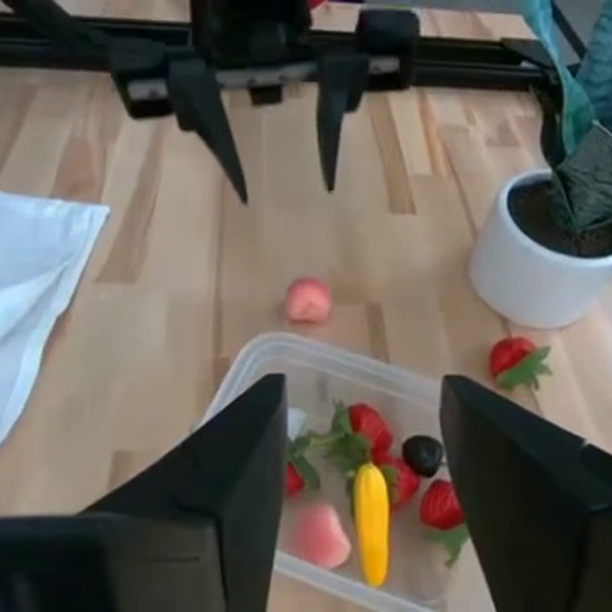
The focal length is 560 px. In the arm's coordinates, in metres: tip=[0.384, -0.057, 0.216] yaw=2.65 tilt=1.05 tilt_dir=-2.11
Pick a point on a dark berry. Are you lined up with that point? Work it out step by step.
Dark berry: pixel (422, 454)
Where the gripper would land if it went straight down: below the image
Gap right in the image ≈ 0.063 m
Gap up in the image ≈ 0.083 m
Image right, in the arm's axes = (cos(yaw), sin(yaw)) = (cos(2.65), sin(2.65)) = (-0.882, 0.472)
Image up, in the arm's axes = (-sin(yaw), cos(yaw)) = (-0.472, -0.882)
Move = gap right × image right + gap up × image up = 0.063 × (-0.882, 0.472) + 0.083 × (-0.472, -0.882) = (-0.095, -0.043) m
Goal = tip + move = (0.384, -0.057) + (-0.095, -0.043) = (0.289, -0.100) m
Length of the move = √((-0.095)² + (-0.043)²) = 0.104 m
Lined up (within 0.02 m)? 0.104 ≥ 0.02, so no
